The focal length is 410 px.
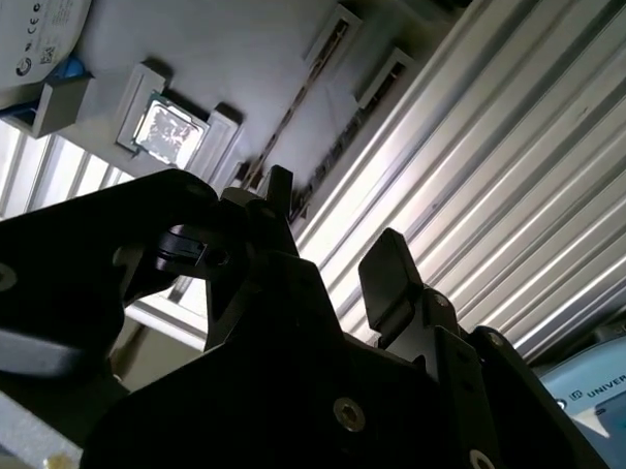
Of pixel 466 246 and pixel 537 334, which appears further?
pixel 537 334

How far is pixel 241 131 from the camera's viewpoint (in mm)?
252

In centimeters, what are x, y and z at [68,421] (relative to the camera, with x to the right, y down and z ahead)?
(-3.5, 2.7, 5.9)

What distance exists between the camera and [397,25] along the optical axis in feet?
0.723

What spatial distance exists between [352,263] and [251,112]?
0.131m

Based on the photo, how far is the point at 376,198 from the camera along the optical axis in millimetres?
277

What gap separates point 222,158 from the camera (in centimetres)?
25.7

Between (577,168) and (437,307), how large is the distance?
8.24 inches

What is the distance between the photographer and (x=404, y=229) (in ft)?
0.945

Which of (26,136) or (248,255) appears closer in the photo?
(248,255)

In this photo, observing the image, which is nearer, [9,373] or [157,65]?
[9,373]

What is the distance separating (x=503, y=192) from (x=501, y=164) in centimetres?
2.0

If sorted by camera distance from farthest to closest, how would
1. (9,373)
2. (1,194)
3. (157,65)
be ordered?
(1,194), (157,65), (9,373)

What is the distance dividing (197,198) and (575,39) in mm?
236

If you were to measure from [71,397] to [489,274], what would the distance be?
29.5cm

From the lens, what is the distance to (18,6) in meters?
0.172

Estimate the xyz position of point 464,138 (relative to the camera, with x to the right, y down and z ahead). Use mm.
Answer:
(95, -60, 255)

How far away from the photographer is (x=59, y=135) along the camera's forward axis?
0.264 m

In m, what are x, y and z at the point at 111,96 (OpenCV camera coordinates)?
(-0.121, -0.083, 0.244)

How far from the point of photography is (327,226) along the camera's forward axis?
0.950 ft

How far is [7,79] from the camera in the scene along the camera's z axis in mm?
190

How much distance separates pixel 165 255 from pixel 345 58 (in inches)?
6.97

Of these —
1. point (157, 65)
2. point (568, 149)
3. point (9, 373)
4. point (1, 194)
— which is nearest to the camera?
point (9, 373)
